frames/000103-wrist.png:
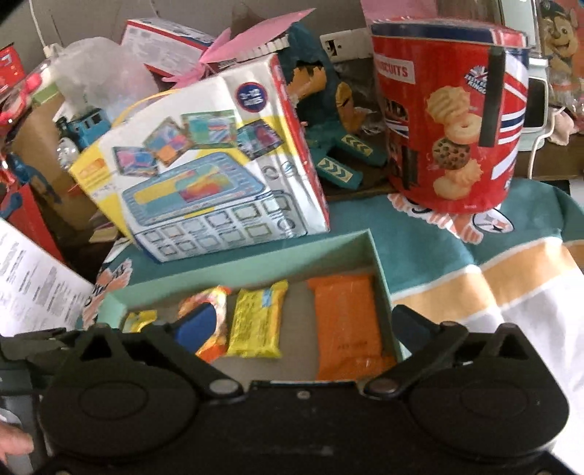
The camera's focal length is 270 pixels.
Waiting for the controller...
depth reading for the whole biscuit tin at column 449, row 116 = 0.216m
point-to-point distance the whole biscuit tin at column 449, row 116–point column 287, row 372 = 0.298m
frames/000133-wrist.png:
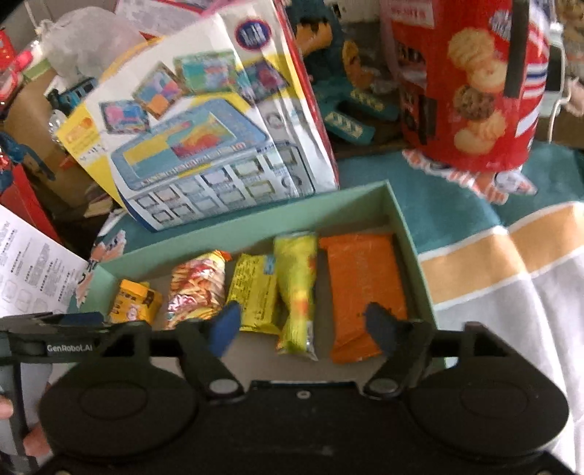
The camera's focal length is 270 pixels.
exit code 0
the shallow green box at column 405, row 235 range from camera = 0.197m
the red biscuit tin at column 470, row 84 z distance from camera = 0.183m
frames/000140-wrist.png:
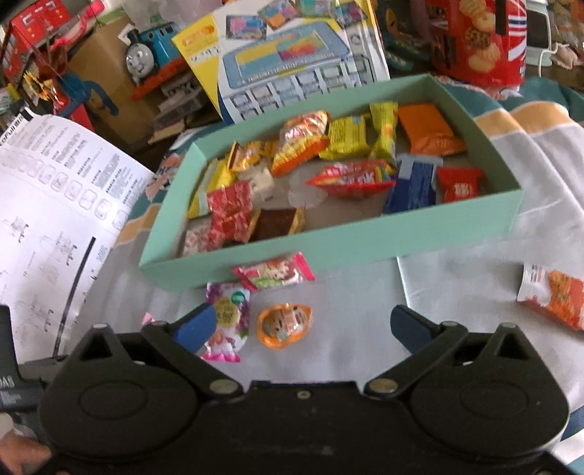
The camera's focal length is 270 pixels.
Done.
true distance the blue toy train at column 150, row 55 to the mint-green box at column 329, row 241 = 0.641m
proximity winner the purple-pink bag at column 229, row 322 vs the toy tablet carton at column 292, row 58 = the purple-pink bag
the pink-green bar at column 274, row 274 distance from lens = 0.233m
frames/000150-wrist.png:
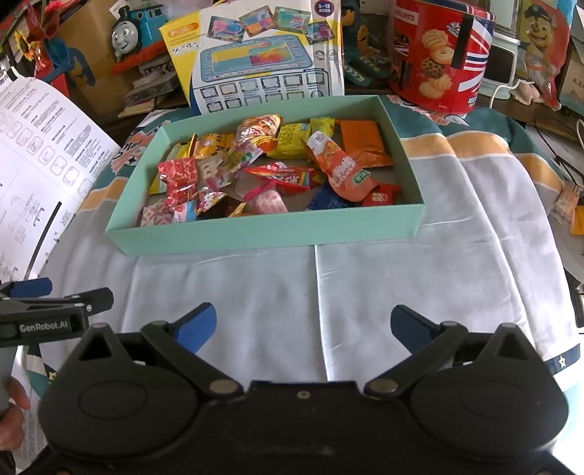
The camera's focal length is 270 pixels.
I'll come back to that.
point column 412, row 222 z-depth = 0.274m
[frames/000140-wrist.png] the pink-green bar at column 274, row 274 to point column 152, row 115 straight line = 0.707m
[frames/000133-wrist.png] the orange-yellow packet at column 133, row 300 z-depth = 0.269m
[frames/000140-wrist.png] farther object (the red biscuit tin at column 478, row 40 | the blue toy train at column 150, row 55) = the blue toy train
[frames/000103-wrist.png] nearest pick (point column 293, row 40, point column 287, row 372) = point column 287, row 372
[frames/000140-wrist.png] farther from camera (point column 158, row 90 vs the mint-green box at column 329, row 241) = point column 158, row 90
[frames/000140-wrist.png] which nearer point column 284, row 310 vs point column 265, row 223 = point column 284, row 310
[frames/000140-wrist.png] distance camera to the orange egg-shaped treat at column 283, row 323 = 0.218m
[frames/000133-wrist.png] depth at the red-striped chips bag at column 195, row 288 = 0.240m
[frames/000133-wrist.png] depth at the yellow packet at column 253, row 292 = 0.242m
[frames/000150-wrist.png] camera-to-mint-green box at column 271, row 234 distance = 0.289m
